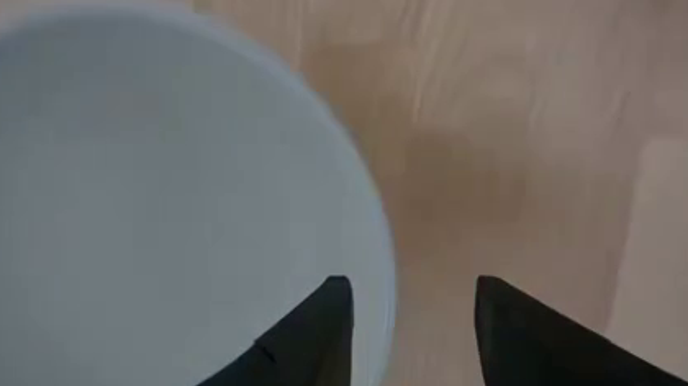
Which is nearer to the camera, would you say: point 271,355 or point 520,38?
a) point 271,355
b) point 520,38
a
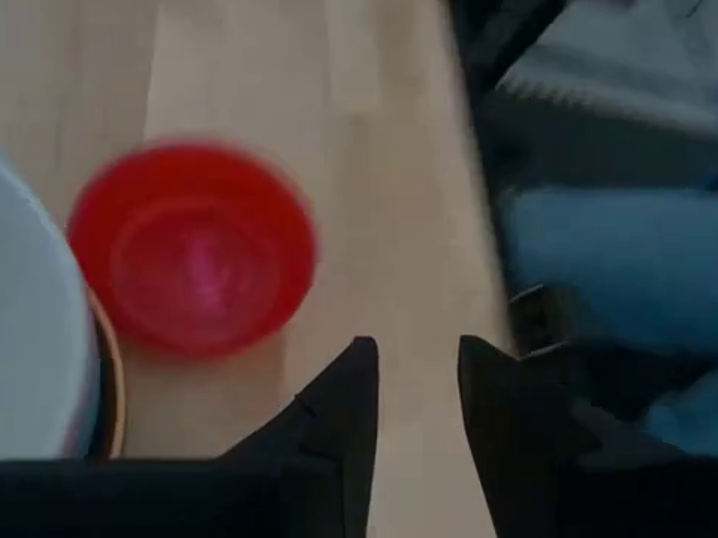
Which is nearer to the camera, would you say: point 275,440 or point 666,375?
a) point 275,440
b) point 666,375
a
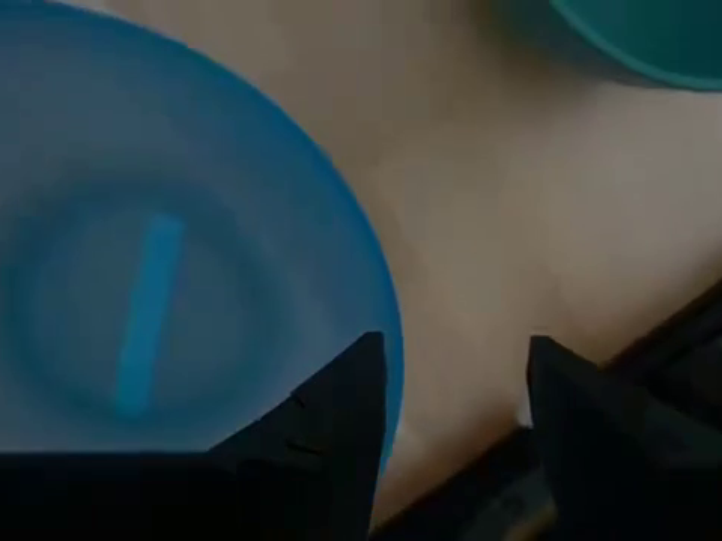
Which is nearer to the camera, would you say: point 116,163 or point 414,341?
a) point 116,163
b) point 414,341
a
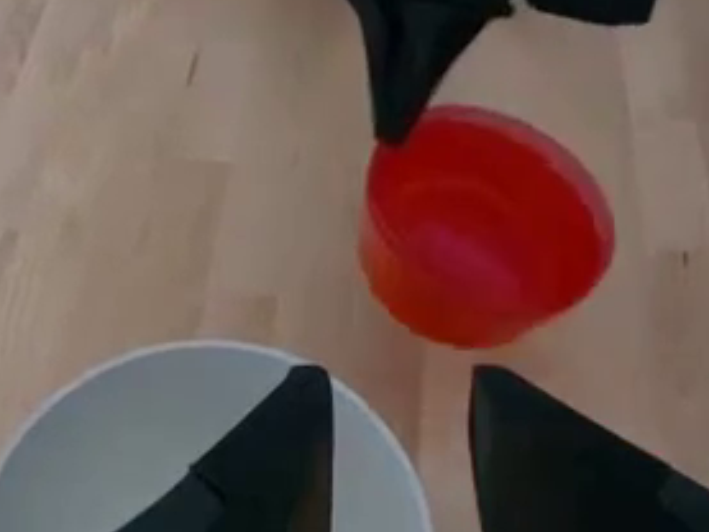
Which is nearer to the camera, would you say: point 206,195 or point 200,418?
a) point 200,418
b) point 206,195
a
